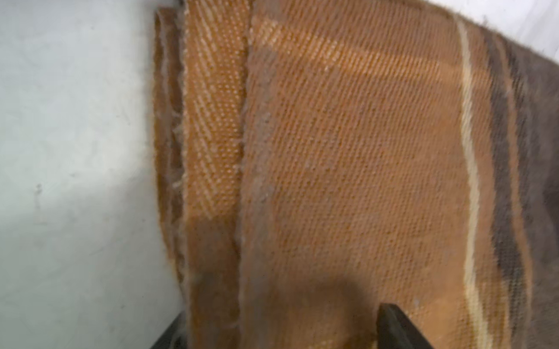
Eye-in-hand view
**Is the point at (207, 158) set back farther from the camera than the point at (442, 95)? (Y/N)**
N

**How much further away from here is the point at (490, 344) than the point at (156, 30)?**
43mm

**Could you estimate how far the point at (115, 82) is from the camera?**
88mm

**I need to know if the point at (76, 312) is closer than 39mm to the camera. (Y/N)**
N

